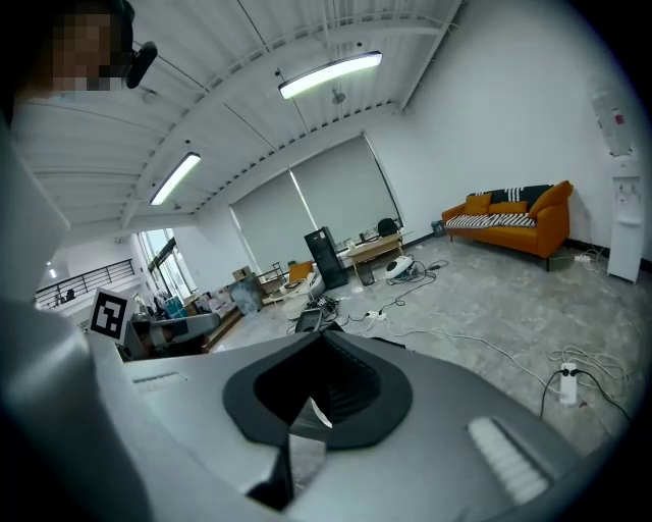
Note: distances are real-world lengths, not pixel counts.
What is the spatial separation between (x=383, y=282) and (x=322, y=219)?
1.814 m

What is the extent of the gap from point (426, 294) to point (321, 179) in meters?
2.738

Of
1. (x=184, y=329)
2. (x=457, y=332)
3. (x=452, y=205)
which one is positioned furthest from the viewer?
(x=452, y=205)

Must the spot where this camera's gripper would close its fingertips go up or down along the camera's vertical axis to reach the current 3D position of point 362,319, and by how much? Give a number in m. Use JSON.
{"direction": "down", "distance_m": 0.597}

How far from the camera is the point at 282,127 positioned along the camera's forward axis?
6.817 feet

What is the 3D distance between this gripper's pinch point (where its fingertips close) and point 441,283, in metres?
1.801

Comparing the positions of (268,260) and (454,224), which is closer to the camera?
(454,224)

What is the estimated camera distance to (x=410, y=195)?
101.72 inches

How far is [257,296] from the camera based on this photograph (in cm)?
312.0

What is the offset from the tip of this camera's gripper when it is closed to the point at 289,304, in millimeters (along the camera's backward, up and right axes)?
(-2158, -666, -490)

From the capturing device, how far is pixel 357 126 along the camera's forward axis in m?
2.432

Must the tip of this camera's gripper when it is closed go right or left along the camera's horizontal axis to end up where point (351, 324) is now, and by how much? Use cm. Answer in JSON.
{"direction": "right", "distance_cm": 30.9}

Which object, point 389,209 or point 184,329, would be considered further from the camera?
point 389,209

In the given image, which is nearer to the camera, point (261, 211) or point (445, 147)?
point (445, 147)

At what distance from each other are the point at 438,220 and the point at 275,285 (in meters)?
3.687

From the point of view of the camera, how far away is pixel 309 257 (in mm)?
3361

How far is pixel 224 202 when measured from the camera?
314.6cm

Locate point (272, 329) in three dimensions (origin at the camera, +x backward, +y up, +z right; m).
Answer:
(-2.059, -1.054, -0.723)

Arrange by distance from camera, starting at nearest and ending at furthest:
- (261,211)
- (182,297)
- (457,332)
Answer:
(457,332) → (261,211) → (182,297)

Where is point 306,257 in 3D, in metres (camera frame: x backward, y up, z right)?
(-3.370, -0.008, -0.361)

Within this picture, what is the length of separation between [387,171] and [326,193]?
1264 mm

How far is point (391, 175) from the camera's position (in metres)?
2.571

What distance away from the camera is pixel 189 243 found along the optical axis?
355.9 cm

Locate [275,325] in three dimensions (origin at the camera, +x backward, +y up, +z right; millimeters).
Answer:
(-2146, -1027, -701)

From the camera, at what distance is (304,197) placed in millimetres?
3097

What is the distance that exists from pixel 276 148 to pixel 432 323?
11.686 ft

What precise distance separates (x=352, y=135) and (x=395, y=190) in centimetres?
139.4
